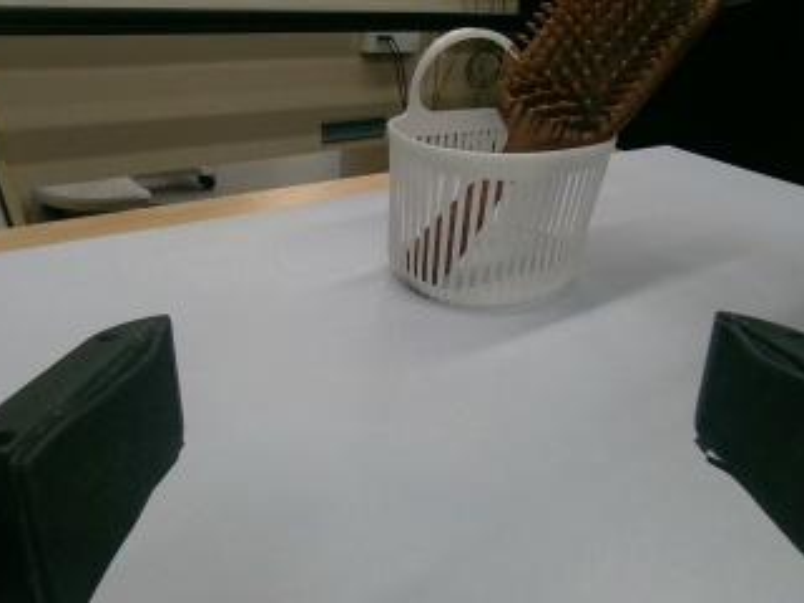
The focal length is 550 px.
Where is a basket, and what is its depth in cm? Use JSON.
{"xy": [491, 207], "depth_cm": 27.7}
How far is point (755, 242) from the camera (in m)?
0.421
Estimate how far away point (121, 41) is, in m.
1.175
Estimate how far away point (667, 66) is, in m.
0.286
